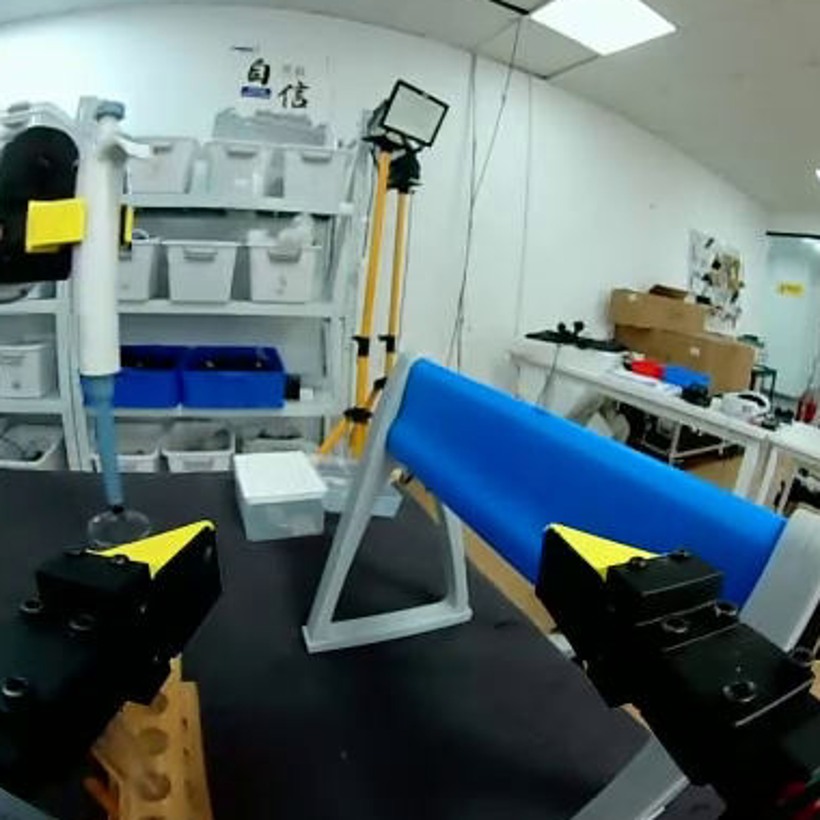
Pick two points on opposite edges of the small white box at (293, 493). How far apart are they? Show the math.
Real size ≈ 10.9 cm
Opposite edges: (237, 498), (326, 491)
Size in the image = √((326 − 237)² + (498 − 491)²) = 89 px
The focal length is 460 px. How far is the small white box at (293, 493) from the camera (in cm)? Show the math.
Distance = focal length × real size / size in the image = 460 × 10.9 / 89 = 56.3 cm
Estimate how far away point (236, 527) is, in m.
0.546
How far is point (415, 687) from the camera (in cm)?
31.8
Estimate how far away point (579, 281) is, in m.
2.933
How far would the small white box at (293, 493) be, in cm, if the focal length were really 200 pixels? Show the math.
Distance = focal length × real size / size in the image = 200 × 10.9 / 89 = 24.5 cm
